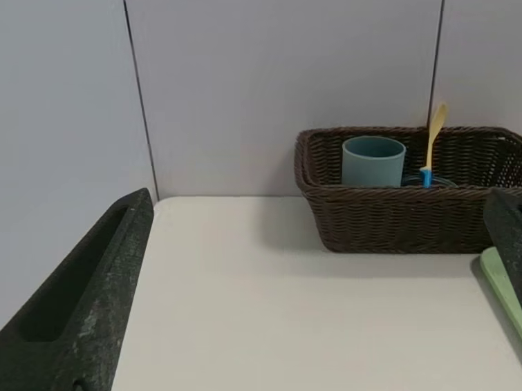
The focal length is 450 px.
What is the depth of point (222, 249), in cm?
55.0
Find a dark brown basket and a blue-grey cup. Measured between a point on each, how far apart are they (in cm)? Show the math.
Dark brown basket: at (408, 220), depth ≈ 48.7 cm
Blue-grey cup: at (371, 171), depth ≈ 48.8 cm
Offset in the image plane ≈ 6.7 cm
Depth offset = 48.8 - 48.7 = 0.1 cm
Total distance = √(offset in the image plane² + depth offset²) = √(6.7² + 0.1²) = 6.7 cm
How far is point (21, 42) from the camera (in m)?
0.384
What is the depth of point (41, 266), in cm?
41.9
